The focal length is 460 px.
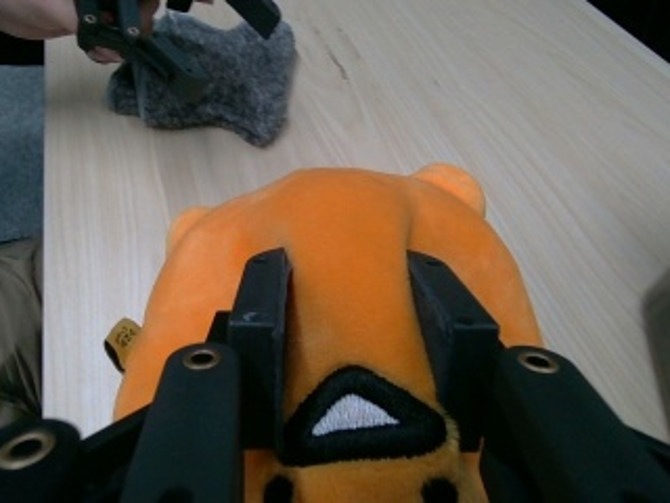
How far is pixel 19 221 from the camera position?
3.534ft

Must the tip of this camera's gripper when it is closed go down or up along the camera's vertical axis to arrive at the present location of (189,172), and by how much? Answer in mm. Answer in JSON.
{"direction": "up", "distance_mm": 66}

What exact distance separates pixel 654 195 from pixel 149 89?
402 mm

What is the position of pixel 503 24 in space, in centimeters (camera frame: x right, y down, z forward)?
(18.3, -24.9, 51.3)

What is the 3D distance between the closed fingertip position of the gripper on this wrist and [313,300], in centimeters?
2.7

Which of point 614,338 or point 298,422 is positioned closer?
point 298,422

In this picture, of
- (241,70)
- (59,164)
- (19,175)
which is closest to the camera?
(59,164)

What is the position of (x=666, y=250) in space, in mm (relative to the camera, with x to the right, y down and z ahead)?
(235, -1, 343)

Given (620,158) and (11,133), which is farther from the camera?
(11,133)

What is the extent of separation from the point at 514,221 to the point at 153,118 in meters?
0.284

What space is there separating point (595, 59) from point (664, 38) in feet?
4.057

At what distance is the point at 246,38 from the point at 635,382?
1.245 feet

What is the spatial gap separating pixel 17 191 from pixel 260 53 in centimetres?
106.7

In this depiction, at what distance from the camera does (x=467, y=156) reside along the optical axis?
37.9 centimetres

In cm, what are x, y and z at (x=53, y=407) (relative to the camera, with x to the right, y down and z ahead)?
(-14.9, 8.2, 22.7)

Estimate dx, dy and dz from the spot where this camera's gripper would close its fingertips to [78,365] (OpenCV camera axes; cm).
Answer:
(-14.2, 5.7, 12.9)

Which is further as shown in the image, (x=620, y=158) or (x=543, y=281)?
(x=620, y=158)

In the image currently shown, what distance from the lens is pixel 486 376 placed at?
2.86 inches

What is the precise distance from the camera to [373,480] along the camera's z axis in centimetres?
6.9

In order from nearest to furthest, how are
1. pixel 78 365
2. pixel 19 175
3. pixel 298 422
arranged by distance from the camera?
pixel 298 422
pixel 78 365
pixel 19 175

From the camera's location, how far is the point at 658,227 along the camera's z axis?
0.357 meters

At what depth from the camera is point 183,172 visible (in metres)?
0.334

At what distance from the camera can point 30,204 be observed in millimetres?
1108

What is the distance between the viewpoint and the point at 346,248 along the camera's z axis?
93 millimetres

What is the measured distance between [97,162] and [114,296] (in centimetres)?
12.2

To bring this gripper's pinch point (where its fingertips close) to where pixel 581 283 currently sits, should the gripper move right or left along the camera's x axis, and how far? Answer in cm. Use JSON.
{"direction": "right", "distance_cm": 16.4}

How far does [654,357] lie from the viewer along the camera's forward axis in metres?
0.291
